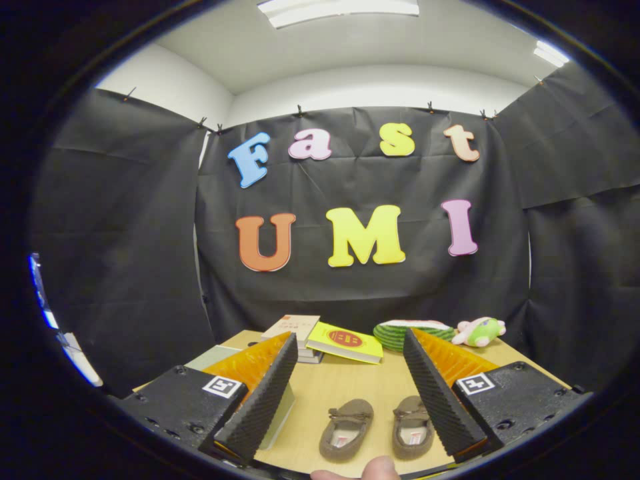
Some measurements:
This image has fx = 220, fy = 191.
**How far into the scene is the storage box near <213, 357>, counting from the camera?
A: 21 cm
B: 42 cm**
B

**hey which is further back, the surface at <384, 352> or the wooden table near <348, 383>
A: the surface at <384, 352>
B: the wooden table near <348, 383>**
A

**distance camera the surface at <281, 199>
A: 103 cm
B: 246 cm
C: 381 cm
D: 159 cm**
A

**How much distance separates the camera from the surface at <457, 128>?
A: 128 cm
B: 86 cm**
B

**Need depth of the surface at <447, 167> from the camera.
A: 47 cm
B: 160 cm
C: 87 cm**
C

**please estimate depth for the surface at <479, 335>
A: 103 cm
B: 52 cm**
B

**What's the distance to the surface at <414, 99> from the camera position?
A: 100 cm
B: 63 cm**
A

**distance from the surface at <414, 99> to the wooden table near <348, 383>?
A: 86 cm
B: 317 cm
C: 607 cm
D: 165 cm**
D

